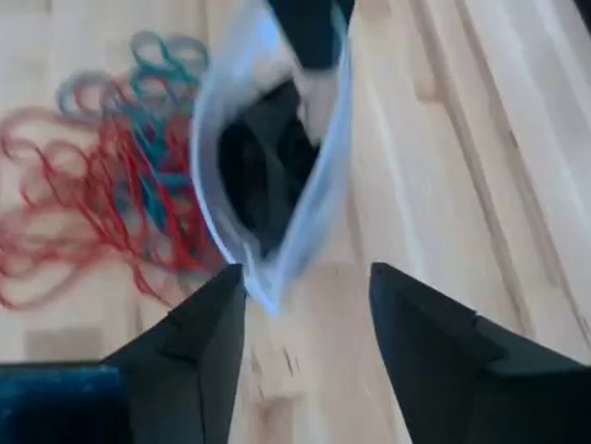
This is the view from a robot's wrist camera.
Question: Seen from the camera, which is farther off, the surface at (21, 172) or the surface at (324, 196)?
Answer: surface at (21, 172)

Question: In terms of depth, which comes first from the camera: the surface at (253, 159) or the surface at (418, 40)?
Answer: surface at (253, 159)

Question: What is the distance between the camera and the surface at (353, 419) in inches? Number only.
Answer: 10.2

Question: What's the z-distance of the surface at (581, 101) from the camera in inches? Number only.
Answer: 15.9

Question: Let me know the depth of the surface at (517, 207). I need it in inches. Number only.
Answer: 13.6

